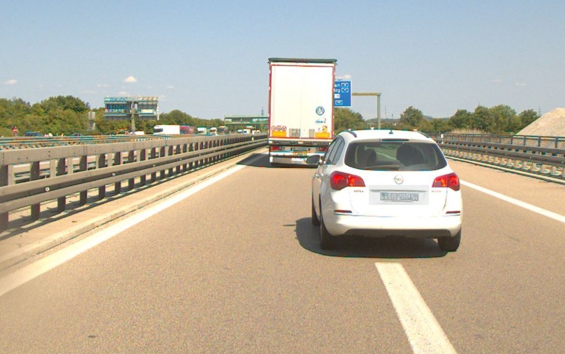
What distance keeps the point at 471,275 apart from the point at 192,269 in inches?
118

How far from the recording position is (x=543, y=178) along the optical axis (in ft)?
87.8

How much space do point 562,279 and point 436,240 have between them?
4.46 ft

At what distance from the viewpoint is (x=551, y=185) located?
23.9 meters

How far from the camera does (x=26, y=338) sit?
20.6 ft

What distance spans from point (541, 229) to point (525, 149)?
66.1ft

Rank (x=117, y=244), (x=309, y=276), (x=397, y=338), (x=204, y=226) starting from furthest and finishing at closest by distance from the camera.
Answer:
(x=204, y=226) > (x=117, y=244) > (x=309, y=276) > (x=397, y=338)

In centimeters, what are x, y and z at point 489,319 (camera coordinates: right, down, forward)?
(170, 111, 703)

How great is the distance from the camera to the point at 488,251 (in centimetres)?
1081

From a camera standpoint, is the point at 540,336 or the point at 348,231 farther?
the point at 348,231

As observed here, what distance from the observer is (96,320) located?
694 cm

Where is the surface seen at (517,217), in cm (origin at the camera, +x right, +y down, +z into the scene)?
(412, 68, 1491)

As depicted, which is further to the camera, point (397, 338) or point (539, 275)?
point (539, 275)

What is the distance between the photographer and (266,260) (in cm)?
996

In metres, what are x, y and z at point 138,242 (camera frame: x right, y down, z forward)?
(-1.91, 0.82, 11.41)

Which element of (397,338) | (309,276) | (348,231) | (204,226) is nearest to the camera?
(397,338)

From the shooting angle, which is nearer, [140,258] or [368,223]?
[368,223]

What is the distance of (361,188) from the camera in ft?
31.0

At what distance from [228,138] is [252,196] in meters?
20.2

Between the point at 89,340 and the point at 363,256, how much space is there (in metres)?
4.75

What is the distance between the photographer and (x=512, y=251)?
32.9 ft

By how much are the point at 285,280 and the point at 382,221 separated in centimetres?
142

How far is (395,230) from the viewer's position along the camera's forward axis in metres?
9.29
